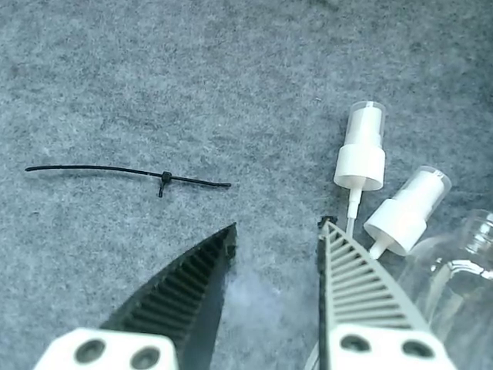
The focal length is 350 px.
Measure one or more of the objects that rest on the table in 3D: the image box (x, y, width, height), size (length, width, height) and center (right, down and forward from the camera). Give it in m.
1. white spray pump: [364, 166, 87, 93]; [0.050, 0.021, 0.019]; [0.075, 0.013, 0.166] m
2. white spray pump: [334, 101, 51, 136]; [0.069, 0.021, 0.020]; [0.055, -0.011, 0.172] m

